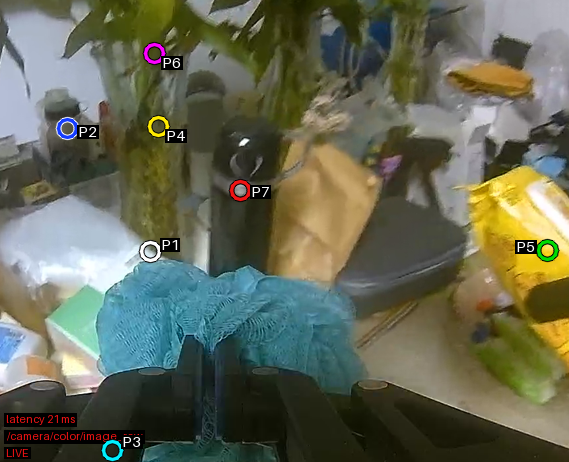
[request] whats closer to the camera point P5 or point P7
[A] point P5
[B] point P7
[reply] A
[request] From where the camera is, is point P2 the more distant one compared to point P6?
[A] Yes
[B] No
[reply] A
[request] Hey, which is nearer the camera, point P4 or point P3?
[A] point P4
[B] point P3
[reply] B
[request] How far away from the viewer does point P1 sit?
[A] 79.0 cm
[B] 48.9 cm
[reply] B
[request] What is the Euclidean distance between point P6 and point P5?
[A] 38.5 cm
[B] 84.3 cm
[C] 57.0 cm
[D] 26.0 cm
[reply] A
